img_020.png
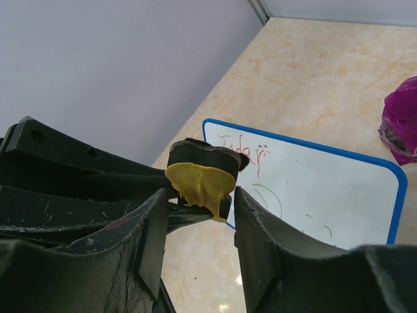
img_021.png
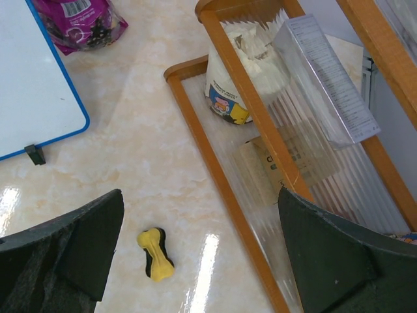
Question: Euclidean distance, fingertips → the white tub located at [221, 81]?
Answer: 238 millimeters.

